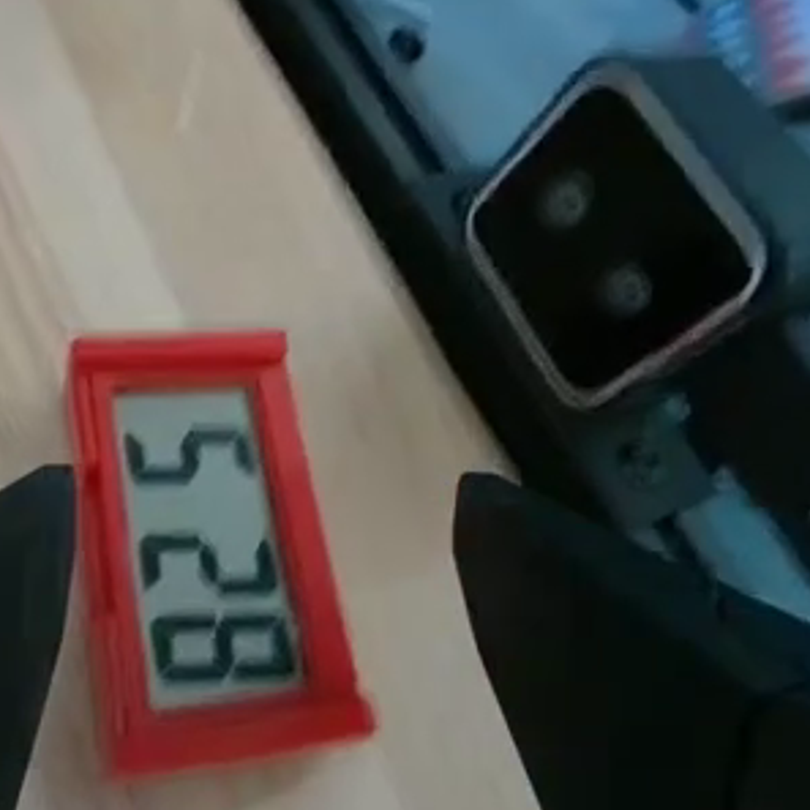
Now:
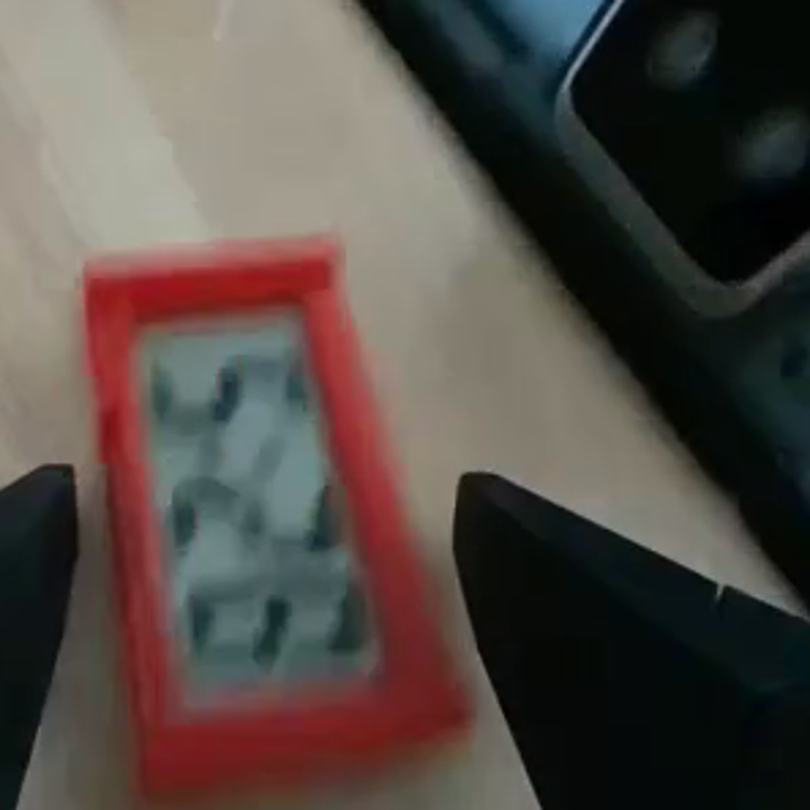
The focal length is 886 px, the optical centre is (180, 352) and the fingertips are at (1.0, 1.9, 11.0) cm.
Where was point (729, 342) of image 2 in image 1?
[579, 428]
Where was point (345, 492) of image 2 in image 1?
[279, 543]
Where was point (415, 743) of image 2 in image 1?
[333, 749]
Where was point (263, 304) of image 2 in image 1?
[221, 381]
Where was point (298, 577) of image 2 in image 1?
[242, 610]
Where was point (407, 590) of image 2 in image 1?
[328, 624]
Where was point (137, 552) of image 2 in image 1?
[111, 587]
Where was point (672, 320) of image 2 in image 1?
[538, 408]
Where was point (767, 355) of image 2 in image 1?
[608, 445]
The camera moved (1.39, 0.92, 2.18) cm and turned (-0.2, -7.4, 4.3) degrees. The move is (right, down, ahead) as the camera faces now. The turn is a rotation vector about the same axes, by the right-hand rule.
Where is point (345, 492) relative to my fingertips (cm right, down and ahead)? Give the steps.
Same point in image 1: (279, 543)
Lens distortion: small
With the camera's turn undone = (279, 543) rotated by (0.2, 7.4, -4.3) degrees = (411, 532)
Disparity in x = 411 - 345 = 66 px
Pixels from centre = 411 - 180 = 231 px
Depth = (focal length * move right - pixels from centre * move ahead) / disparity = (886 * 1.39 - 231 * 2.18) / 66 = (1231.54 - 503.58) / 66 = 727.96 / 66 = 11.0 cm
Right of the camera = (x - centre x) * depth / focal length = (345 - 180) * 11.0 / 886 = 2.0 cm
Down from the camera = (y - centre y) * depth / focal length = (492 - 352) * 11.0 / 886 = 1.7 cm
From the fingertips = (right, down, depth) - fingertips = (2.0, 1.7, 11.0) - (1.0, 1.9, 11.0) = (1.0, -0.2, 0.0) cm
Between the fingers? yes
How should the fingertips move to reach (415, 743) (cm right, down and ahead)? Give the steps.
Same point in image 1: (333, 749)
Lens distortion: small
With the camera's turn undone = (333, 749) rotated by (0.2, 7.4, -4.3) degrees = (484, 741)
Disparity in x = 484 - 415 = 69 px
Pixels from centre = 484 - 180 = 304 px
Depth = (focal length * move right - pixels from centre * move ahead) / disparity = (886 * 1.39 - 304 * 2.18) / 69 = (1231.54 - 662.72) / 69 = 568.82 / 69 = 8.2 cm
Right of the camera = (x - centre x) * depth / focal length = (415 - 180) * 8.2 / 886 = 2.2 cm
Down from the camera = (y - centre y) * depth / focal length = (743 - 352) * 8.2 / 886 = 3.6 cm
From the fingertips = (right, down, depth) - fingertips = (2.2, 3.6, 8.2) - (1.0, 1.9, 11.0) = (1.2, 1.7, -2.8) cm
Between the fingers? maybe
